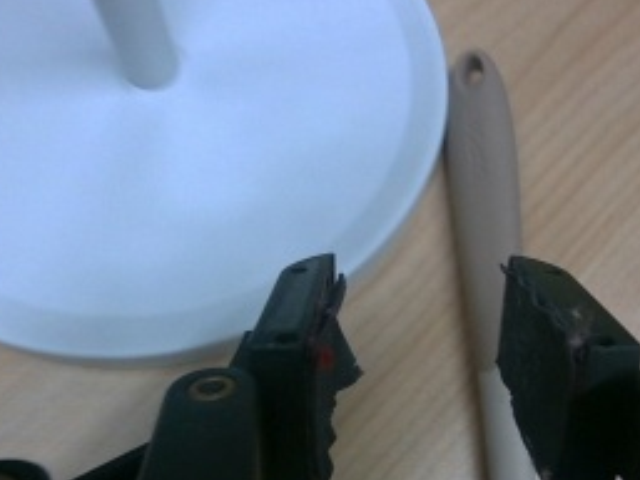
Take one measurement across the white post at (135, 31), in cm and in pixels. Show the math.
True size ≈ 1.8 cm
Edges: (113, 41), (166, 19)
Size in the image = √((166 − 113)² + (41 − 19)²) = 57 px
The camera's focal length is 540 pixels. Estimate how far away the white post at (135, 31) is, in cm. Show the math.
Depth = focal length × true size ÷ size in the image = 540 × 1.8 ÷ 57 = 17.1 cm
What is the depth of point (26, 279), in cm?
16.4
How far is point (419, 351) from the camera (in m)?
0.18
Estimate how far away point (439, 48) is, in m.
0.20
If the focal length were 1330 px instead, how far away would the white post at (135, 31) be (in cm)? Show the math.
Depth = focal length × true size ÷ size in the image = 1330 × 1.8 ÷ 57 = 42.0 cm
